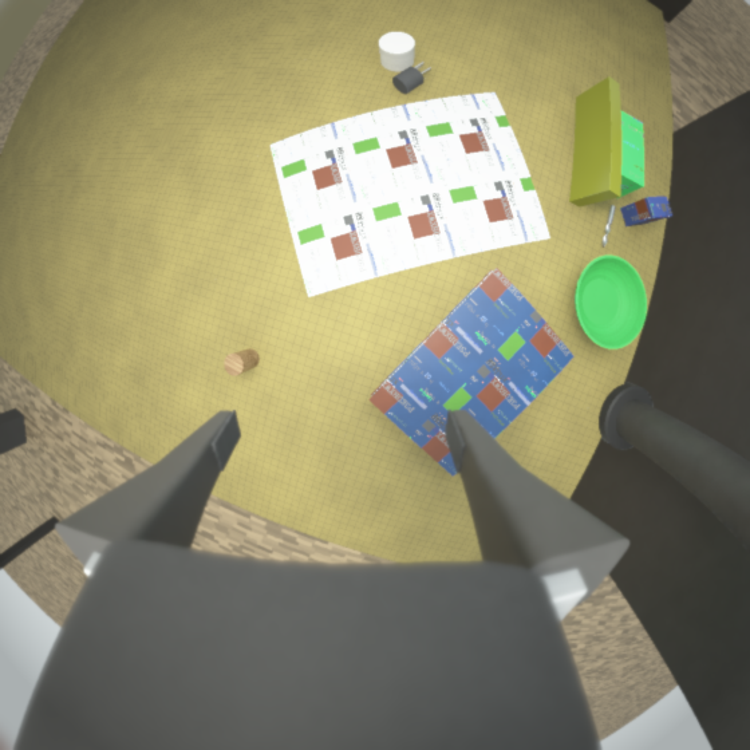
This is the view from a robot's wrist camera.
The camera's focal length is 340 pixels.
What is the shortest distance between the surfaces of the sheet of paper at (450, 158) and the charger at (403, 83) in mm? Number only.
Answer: 14
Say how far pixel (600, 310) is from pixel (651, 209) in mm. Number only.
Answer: 146
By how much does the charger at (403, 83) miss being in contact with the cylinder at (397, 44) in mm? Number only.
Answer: 11
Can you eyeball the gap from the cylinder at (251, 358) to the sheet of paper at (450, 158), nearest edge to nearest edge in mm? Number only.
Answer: 94
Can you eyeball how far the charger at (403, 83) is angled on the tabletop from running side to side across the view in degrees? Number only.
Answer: 43
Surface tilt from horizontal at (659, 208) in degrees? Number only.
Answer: 1
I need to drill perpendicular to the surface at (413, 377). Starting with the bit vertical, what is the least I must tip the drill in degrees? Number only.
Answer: 0
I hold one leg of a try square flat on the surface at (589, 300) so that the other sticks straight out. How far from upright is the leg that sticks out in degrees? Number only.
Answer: 1
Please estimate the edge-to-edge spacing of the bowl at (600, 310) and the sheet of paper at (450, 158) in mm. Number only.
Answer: 56
